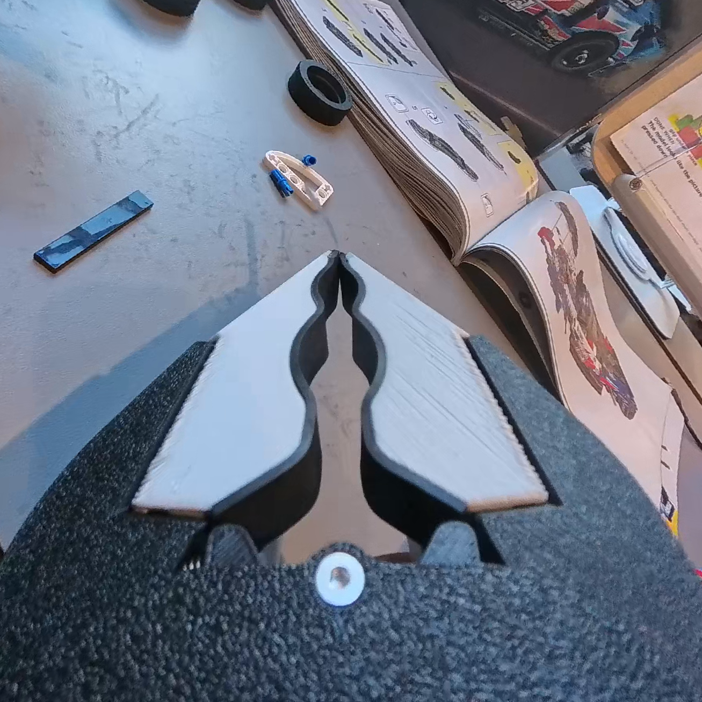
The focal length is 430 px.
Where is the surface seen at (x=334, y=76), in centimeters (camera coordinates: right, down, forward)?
(-1.2, -18.8, 27.0)

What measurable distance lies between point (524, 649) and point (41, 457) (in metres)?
0.125

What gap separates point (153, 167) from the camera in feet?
0.574

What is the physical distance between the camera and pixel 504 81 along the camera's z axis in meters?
0.423

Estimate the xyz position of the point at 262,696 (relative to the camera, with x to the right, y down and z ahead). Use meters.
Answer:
(-0.009, 0.033, 0.047)

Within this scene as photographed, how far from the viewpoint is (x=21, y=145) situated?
0.144 metres

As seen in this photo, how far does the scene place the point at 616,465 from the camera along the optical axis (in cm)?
7.4

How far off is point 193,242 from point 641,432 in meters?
0.386

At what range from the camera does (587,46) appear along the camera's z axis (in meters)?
0.372

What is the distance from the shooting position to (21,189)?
14.0 cm

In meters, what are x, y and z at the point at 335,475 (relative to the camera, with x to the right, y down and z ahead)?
(-0.007, 0.046, 0.178)

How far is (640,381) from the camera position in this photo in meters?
0.423

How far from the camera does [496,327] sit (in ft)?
0.986

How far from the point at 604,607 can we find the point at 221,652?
0.148ft

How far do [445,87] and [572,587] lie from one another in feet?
1.430

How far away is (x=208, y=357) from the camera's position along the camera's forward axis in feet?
0.299
